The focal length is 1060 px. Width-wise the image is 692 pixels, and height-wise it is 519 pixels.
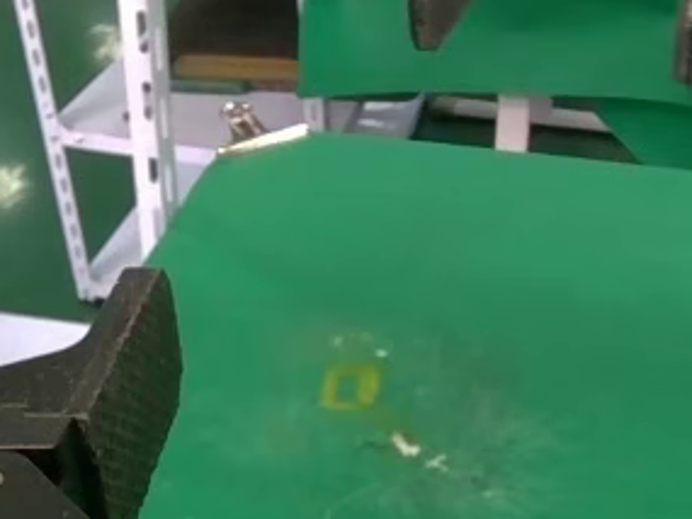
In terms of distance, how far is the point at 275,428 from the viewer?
0.568 m

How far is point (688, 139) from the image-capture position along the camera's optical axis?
1.385 metres

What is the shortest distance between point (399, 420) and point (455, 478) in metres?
0.051

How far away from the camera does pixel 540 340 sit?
0.626m

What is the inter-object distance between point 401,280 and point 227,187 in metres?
0.166

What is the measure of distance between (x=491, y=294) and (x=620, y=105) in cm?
83.1

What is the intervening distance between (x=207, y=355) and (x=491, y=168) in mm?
289

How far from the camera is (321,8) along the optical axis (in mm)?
1381

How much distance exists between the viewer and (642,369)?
1.989ft

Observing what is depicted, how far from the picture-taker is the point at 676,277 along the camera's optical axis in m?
0.678

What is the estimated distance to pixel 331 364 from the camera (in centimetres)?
61.0

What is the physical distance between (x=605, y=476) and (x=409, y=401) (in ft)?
0.374

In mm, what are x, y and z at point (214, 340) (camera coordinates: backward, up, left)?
(-627, -47, 75)

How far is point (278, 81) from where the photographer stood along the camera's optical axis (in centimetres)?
209.6

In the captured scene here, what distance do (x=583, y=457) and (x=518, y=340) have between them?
0.319ft

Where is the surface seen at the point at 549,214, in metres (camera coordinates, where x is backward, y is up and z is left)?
(-0.740, 0.032, -0.145)

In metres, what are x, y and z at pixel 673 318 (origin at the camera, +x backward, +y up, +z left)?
(-0.643, -0.037, -0.204)

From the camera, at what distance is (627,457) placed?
0.549 meters
